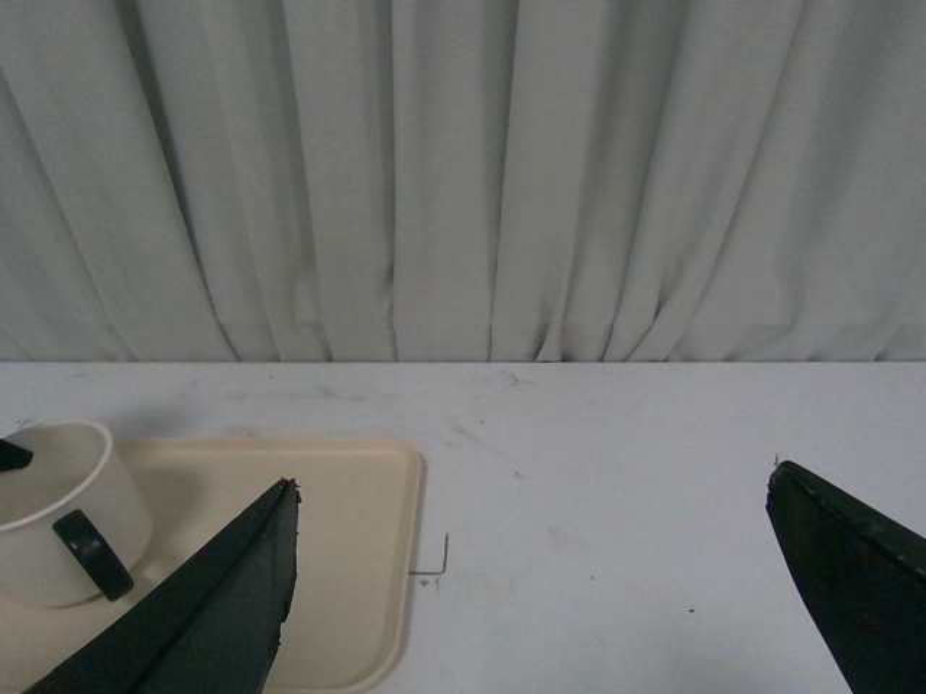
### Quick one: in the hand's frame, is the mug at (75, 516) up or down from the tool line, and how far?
17.4 cm down

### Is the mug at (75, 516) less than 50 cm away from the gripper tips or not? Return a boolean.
true

